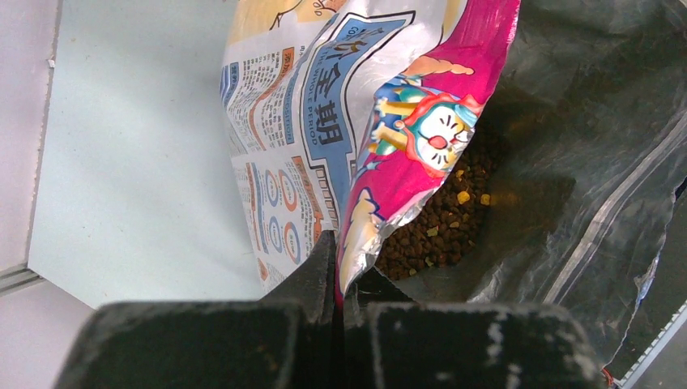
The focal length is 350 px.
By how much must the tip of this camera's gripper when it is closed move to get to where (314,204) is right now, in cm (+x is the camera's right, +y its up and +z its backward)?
(-1.1, 1.4, -0.6)

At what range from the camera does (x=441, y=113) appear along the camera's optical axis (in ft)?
0.361

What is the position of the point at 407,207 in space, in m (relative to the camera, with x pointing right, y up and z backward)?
(0.017, -0.003, -0.098)

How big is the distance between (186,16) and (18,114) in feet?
1.052

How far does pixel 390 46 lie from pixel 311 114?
0.142 feet

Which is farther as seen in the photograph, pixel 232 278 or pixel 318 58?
pixel 232 278

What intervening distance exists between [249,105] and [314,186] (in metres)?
0.096

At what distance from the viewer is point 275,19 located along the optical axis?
0.725ft

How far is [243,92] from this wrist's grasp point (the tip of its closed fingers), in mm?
141

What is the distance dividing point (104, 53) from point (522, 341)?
0.607 metres

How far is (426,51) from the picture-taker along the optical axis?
0.421 feet

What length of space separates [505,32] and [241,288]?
46.0 cm

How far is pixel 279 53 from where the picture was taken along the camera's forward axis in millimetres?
214

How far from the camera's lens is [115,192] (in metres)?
0.519

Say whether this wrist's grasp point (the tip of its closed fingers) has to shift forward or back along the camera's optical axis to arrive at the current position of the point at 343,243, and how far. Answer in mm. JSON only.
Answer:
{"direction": "back", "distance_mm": 58}

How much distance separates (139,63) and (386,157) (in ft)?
1.621

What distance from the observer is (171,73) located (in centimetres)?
45.5

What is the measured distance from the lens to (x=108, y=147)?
507mm

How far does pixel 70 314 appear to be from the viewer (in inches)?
23.36

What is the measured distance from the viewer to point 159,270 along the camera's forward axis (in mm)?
522

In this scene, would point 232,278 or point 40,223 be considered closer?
point 232,278

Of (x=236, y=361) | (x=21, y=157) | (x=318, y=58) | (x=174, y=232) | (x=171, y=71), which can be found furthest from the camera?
(x=21, y=157)

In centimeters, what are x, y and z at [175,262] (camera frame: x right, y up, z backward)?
(-25.1, -9.9, -51.0)

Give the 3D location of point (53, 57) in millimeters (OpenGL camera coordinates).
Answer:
(-436, 204, -513)

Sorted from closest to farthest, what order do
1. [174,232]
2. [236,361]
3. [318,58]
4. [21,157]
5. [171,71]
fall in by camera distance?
1. [236,361]
2. [318,58]
3. [171,71]
4. [174,232]
5. [21,157]

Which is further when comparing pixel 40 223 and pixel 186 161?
pixel 40 223

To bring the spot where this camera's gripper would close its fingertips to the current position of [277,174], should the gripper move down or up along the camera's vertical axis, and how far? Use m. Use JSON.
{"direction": "up", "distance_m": 0.029}
